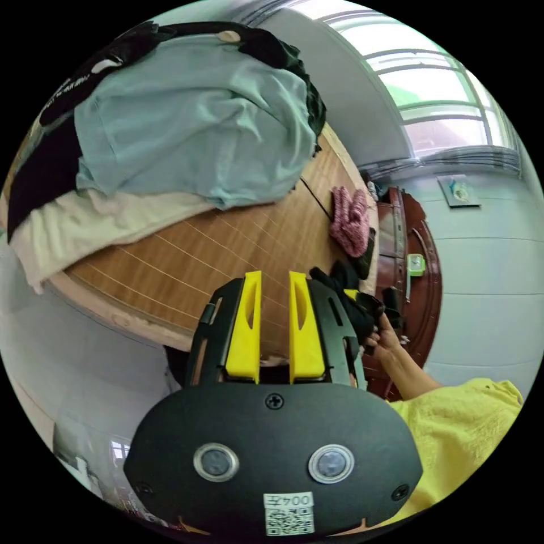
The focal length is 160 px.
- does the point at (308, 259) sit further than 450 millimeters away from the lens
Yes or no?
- yes
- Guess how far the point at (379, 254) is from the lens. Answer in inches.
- 49.7 inches
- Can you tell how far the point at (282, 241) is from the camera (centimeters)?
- 58.0 centimeters
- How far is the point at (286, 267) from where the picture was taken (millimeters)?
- 590 millimeters
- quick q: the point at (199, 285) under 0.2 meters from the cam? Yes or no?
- no
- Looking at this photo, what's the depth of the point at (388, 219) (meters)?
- 1.363 meters
